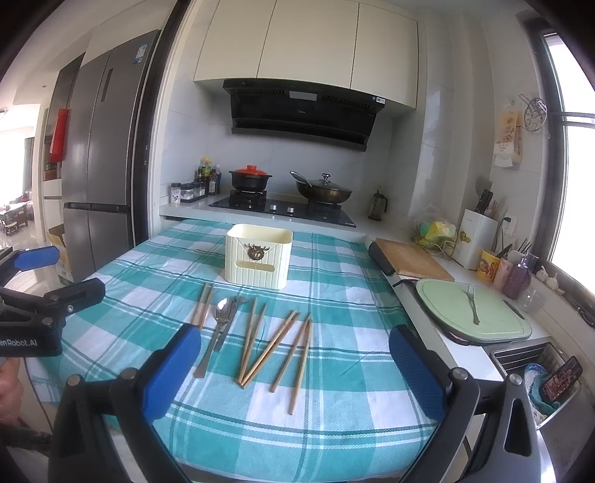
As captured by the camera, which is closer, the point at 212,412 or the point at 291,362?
the point at 212,412

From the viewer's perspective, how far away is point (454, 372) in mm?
65

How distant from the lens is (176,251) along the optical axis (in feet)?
2.232

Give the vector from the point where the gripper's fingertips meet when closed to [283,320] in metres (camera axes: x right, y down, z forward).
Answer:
(-0.022, 0.095, 0.332)

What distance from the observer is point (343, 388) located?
31.2 centimetres

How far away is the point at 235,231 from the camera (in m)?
0.601

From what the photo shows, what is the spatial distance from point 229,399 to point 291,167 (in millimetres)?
1434

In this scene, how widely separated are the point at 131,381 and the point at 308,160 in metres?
1.542

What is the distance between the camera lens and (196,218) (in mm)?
1018

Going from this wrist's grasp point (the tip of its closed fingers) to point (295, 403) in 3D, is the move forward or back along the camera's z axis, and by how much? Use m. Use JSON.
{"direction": "forward", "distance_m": 0.147}

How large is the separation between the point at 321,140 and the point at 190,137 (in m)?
0.811

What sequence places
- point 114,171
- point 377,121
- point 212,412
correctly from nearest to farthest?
point 212,412, point 114,171, point 377,121

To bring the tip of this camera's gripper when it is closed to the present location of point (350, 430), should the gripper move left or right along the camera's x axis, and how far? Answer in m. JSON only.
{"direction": "right", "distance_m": 0.076}

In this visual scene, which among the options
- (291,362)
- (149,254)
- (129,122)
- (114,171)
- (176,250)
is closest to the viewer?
(291,362)

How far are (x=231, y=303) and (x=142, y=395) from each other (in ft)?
1.323

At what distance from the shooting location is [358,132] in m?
1.216

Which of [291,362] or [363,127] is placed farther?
[363,127]

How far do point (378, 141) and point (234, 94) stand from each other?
0.984m

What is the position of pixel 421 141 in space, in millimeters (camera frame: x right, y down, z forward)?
(632, -575, 903)

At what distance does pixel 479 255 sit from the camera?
0.748 metres

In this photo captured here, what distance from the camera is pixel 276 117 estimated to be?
1.206 meters

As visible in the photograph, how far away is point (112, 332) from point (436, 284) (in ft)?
2.558

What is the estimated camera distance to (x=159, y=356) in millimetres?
79

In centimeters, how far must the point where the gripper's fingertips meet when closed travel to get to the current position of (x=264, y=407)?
22.2

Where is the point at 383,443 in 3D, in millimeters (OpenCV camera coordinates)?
(121, 253, 214)

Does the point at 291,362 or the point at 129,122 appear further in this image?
the point at 129,122

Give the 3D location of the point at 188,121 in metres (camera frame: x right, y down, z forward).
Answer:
(-0.607, -0.783, 1.048)
